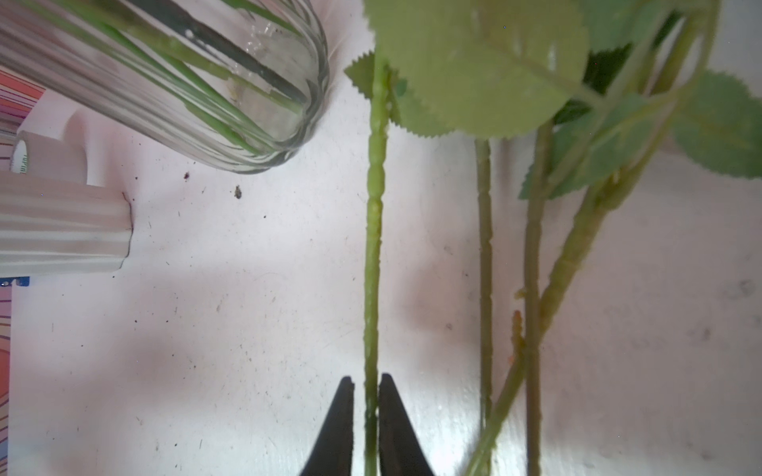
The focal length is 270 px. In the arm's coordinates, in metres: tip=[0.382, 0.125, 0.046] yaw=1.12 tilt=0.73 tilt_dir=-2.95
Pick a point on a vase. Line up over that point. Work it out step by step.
Vase: pixel (207, 73)
Spot straight below the gripper: (404, 359)
Gap right in the picture ≈ -0.061 m
Gap up in the picture ≈ 0.114 m
Picture right, in the arm's axes = (cos(yaw), sin(yaw)) = (cos(1.12), sin(1.12)) = (0.436, 0.900)
Picture up, in the arm's axes = (-sin(yaw), cos(yaw)) = (-0.900, 0.436)
Move = gap right × picture right + gap up × picture up = -0.061 × (0.436, 0.900) + 0.114 × (-0.900, 0.436) = (-0.129, -0.005) m
Target = tip + move = (0.382, 0.125) + (-0.129, -0.005) = (0.253, 0.120) m
Length of the move = √((-0.129)² + (-0.005)²) = 0.129 m
Already lined up (within 0.02 m)? 0.129 ≥ 0.02, so no
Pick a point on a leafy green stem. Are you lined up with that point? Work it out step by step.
Leafy green stem: pixel (485, 298)
Spot straight below the gripper: (404, 359)
Gap right in the picture ≈ 0.036 m
Gap up in the picture ≈ 0.030 m
Picture right, in the arm's axes = (cos(yaw), sin(yaw)) = (cos(1.12), sin(1.12)) = (0.436, 0.900)
Picture up, in the arm's axes = (-sin(yaw), cos(yaw)) = (-0.900, 0.436)
Move = gap right × picture right + gap up × picture up = 0.036 × (0.436, 0.900) + 0.030 × (-0.900, 0.436) = (-0.011, 0.045) m
Target = tip + move = (0.382, 0.125) + (-0.011, 0.045) = (0.371, 0.170) m
Length of the move = √((-0.011)² + 0.045²) = 0.046 m
Lined up (within 0.02 m)? 0.046 ≥ 0.02, so no
